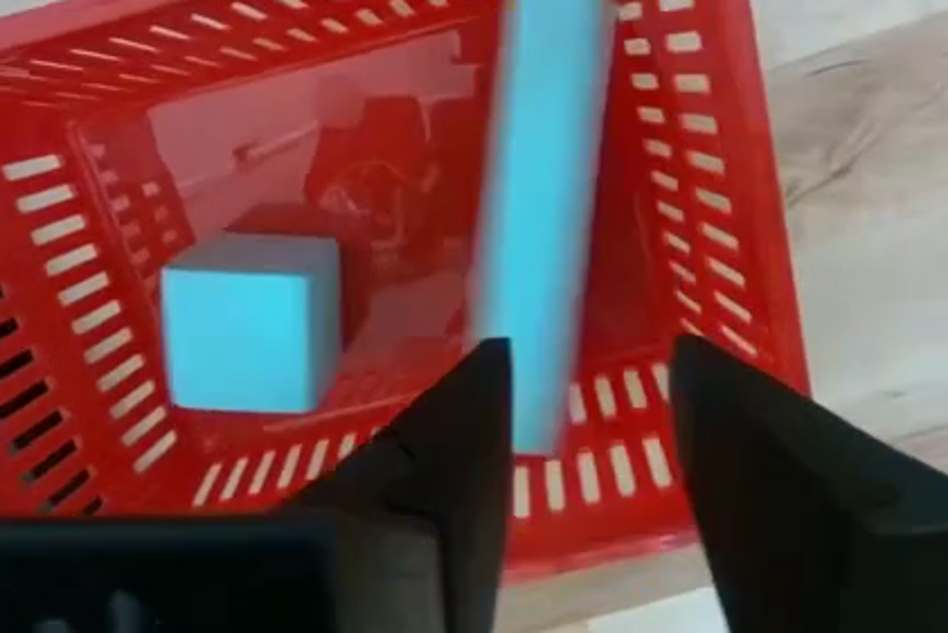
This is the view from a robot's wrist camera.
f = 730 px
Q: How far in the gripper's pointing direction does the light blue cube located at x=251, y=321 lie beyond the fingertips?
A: 3.4 cm.
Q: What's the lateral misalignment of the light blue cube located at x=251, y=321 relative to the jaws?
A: 6.4 cm left.
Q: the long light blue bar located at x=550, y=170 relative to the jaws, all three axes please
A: 0.5 cm left; 2.2 cm up; 3.4 cm forward.
